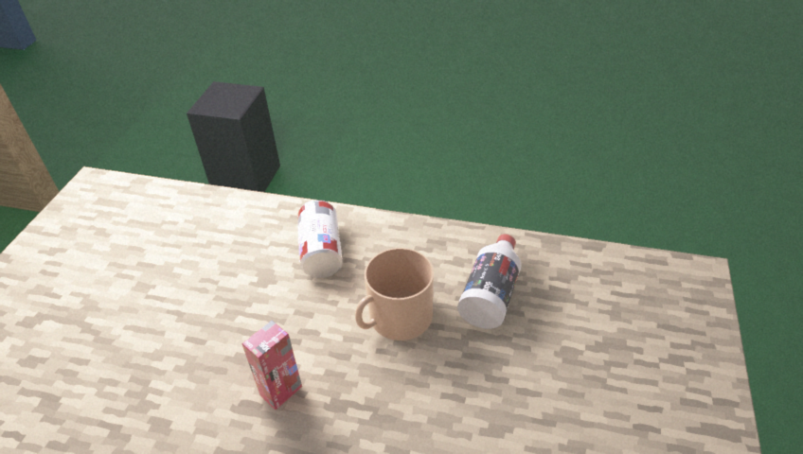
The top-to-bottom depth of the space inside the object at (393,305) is 9 cm.
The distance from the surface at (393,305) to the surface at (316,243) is 18 cm.
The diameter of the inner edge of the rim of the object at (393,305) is 9 cm.
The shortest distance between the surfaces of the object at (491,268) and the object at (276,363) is 24 cm.
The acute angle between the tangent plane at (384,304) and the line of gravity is 1°.
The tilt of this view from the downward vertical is 46°.
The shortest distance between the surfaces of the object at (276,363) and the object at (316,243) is 17 cm.
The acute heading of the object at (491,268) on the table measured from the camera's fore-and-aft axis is 23°.
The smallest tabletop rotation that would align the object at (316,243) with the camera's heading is 7°.
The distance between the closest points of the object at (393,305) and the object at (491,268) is 4 cm.
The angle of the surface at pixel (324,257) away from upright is 1°.
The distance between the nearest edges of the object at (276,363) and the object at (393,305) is 10 cm.
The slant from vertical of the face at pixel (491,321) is 0°.
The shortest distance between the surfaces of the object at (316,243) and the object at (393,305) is 7 cm.
